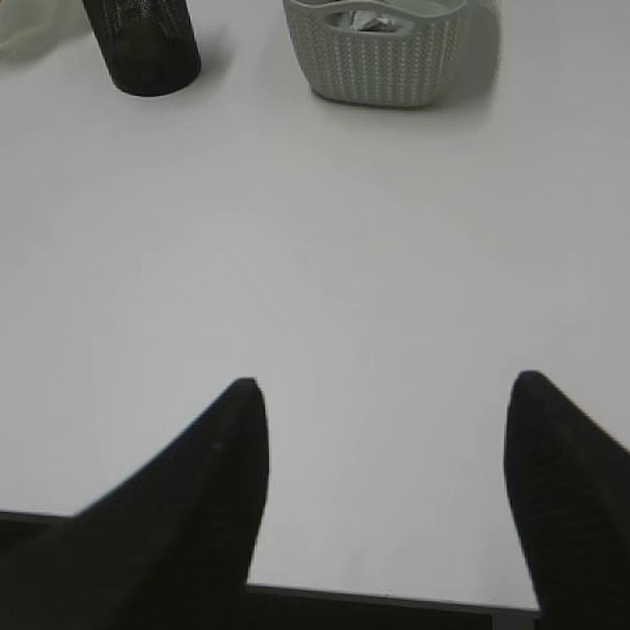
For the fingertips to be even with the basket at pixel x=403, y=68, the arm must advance 421mm.
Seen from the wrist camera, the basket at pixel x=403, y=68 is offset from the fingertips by 18mm to the right.
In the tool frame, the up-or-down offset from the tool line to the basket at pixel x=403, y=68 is 24mm up.
